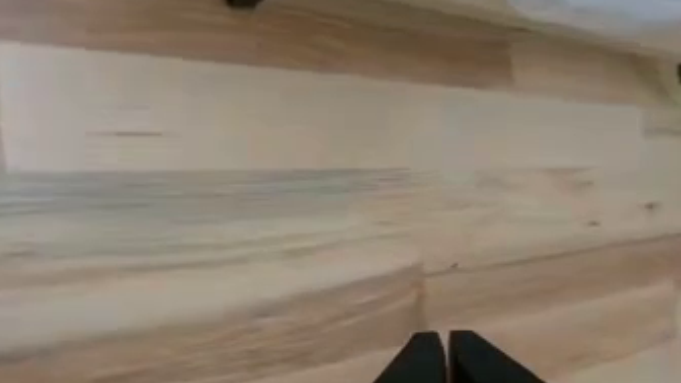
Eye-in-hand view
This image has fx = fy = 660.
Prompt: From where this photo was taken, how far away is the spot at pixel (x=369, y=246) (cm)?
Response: Around 31.6 cm.

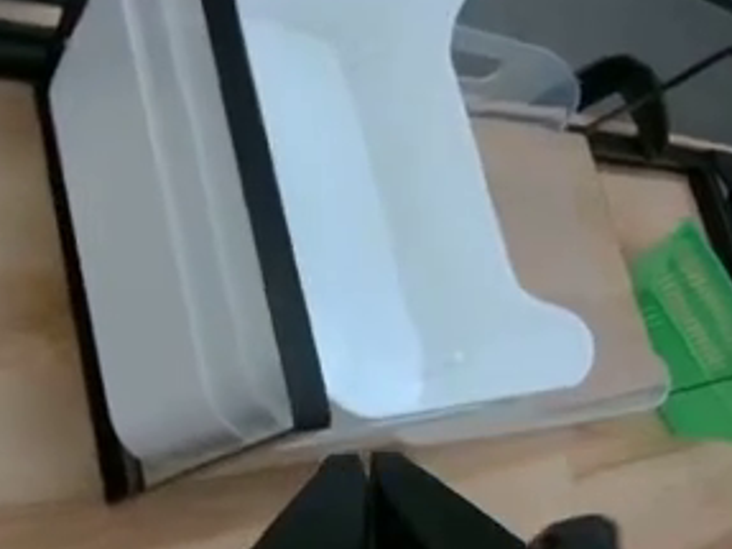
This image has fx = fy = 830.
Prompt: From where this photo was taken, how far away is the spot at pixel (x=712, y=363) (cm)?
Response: Around 64.3 cm.

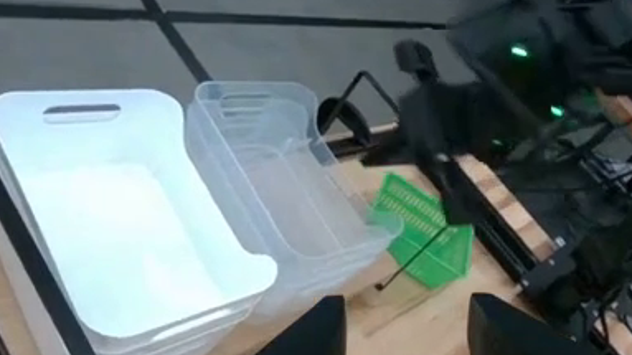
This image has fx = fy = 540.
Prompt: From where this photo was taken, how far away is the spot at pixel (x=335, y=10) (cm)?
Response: Around 329.0 cm.

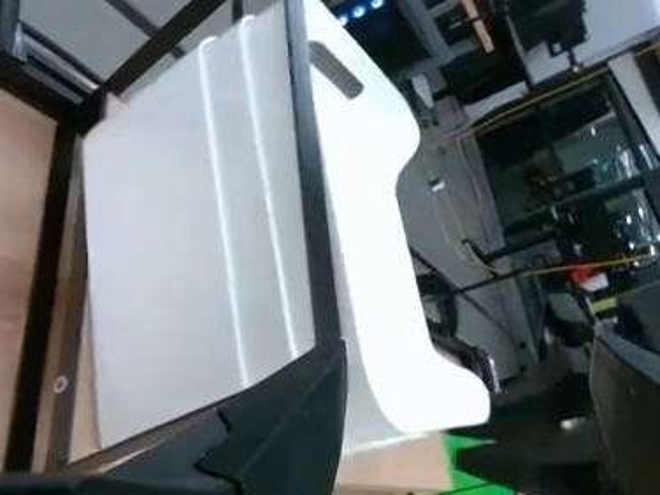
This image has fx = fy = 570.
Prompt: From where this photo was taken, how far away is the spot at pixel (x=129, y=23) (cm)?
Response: Around 196.1 cm.

